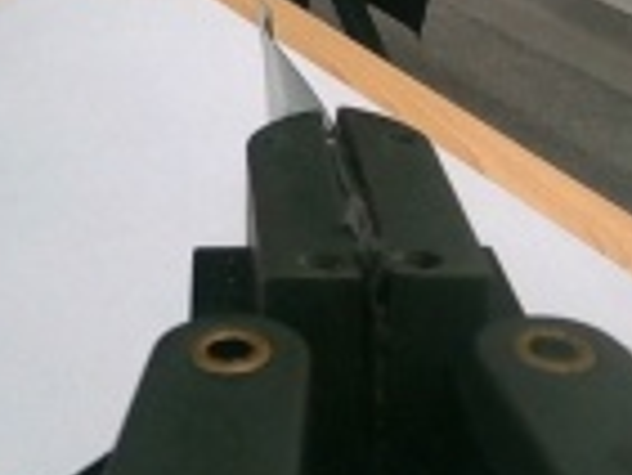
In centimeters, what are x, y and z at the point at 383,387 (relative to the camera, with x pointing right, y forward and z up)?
(0.5, 8.4, -1.2)

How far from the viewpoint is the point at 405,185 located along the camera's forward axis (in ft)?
0.32

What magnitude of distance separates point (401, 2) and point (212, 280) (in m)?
1.58

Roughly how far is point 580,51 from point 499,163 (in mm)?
1442

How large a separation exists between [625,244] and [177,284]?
0.24 meters

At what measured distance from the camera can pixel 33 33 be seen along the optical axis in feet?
2.00

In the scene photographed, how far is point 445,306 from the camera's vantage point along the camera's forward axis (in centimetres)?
8.2

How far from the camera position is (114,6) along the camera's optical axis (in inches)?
25.37

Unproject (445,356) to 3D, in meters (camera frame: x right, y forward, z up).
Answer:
(0.011, 0.083, -0.010)

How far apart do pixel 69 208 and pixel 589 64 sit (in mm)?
1563

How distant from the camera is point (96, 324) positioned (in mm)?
439

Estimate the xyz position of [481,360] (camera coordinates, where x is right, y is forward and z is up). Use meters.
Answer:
(0.012, 0.073, -0.009)

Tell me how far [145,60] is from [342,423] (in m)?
0.54

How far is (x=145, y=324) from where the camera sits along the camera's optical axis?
1.450ft

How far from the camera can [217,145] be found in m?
0.54

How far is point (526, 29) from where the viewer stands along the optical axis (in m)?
1.97

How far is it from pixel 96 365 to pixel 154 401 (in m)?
0.37

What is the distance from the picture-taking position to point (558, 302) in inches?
18.69
